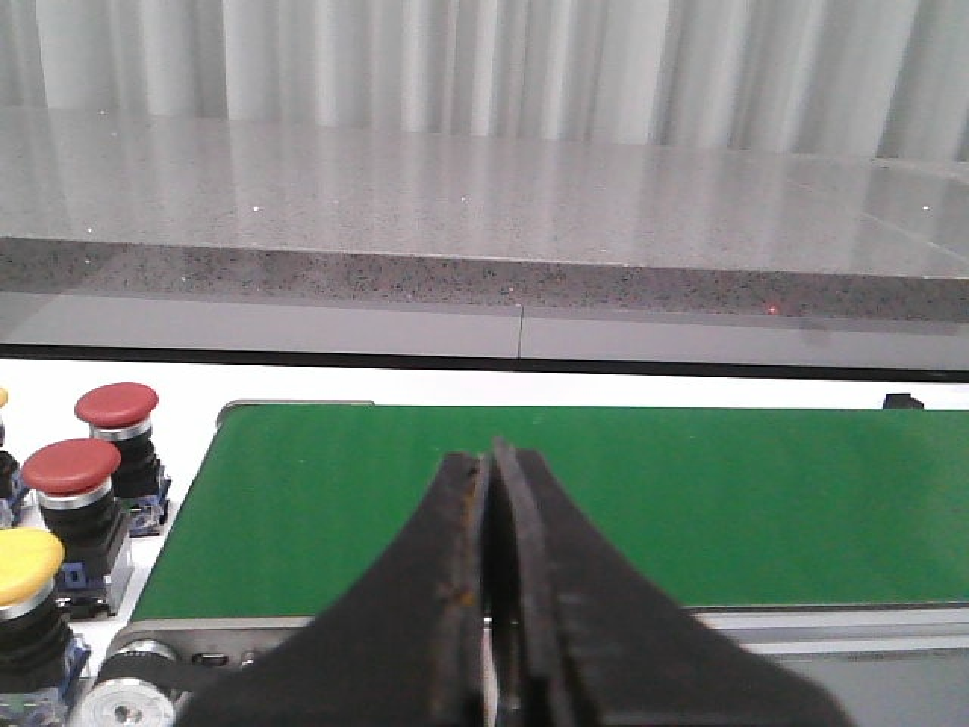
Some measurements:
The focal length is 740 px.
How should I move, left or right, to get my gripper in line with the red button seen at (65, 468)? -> Left, as far as I can tell.
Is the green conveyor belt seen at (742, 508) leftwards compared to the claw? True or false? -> False.
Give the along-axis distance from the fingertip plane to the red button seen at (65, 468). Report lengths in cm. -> 18.7 cm from the fingertips.
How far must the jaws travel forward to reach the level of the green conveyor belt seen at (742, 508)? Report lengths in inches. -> 7.4 in more.
